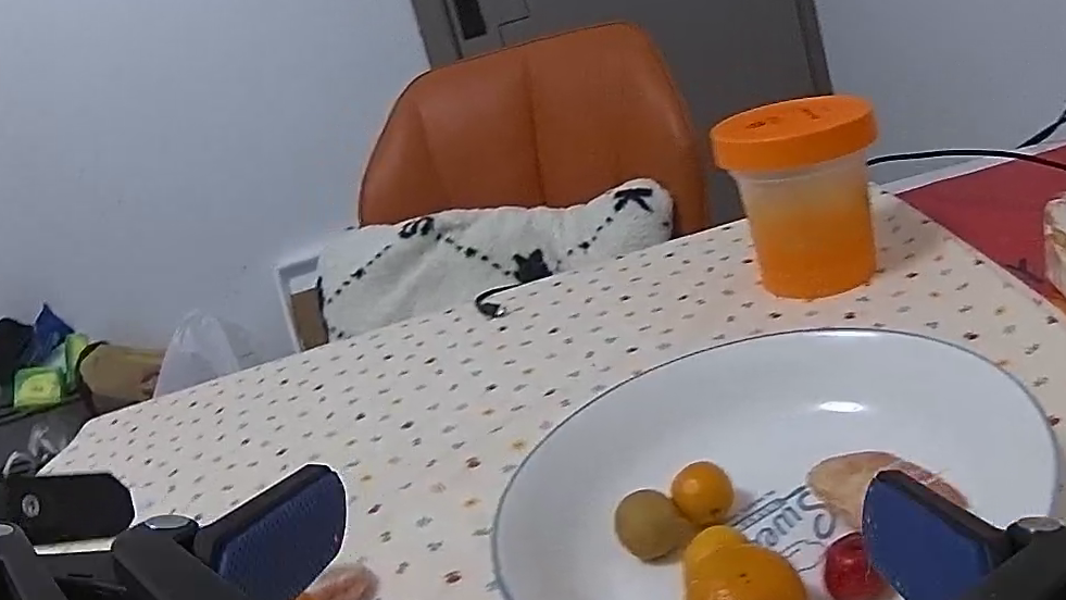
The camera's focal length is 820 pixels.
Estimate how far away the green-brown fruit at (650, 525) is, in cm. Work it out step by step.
Actual size ≈ 2.5 cm
Opposite edges: (626, 550), (673, 503)
Size in pixels = √((673 - 626)² + (550 - 503)²) = 66 px
Depth = focal length × actual size / size in pixels = 820 × 2.5 / 66 = 31.1 cm
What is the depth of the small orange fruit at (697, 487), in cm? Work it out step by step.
Actual size ≈ 2.6 cm
Opposite edges: (680, 470), (728, 517)
Size in pixels = √((728 - 680)² + (517 - 470)²) = 67 px
Depth = focal length × actual size / size in pixels = 820 × 2.6 / 67 = 31.8 cm
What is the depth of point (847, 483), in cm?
27.2
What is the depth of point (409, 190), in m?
1.048
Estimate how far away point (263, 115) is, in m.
1.684
